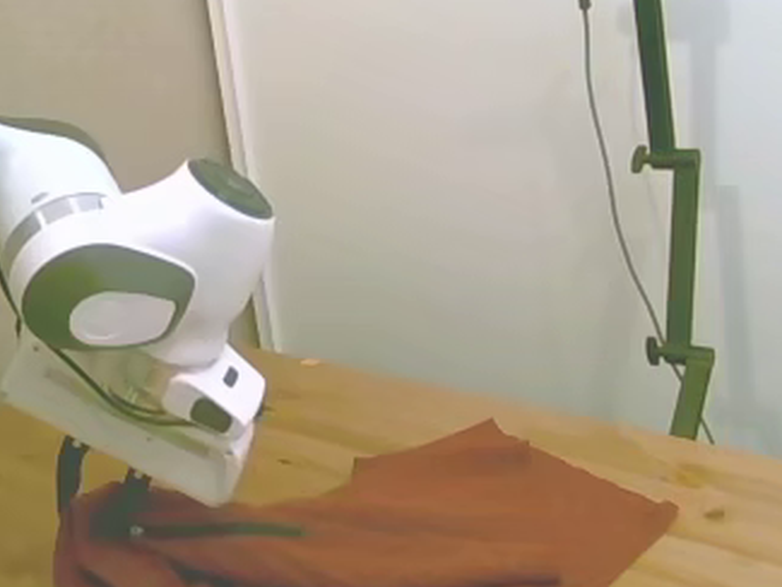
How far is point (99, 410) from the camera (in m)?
0.73
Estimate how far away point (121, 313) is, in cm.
59.7
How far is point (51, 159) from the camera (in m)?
0.64
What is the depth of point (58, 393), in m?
0.73
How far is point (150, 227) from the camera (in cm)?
60.3
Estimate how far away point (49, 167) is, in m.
0.63
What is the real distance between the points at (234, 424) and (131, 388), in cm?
7.9
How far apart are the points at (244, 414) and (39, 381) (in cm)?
16.5
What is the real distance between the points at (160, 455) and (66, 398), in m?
0.09
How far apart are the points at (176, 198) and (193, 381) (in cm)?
14.6
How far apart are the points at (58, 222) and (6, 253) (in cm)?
4.6
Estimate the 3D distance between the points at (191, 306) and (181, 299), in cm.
2.8
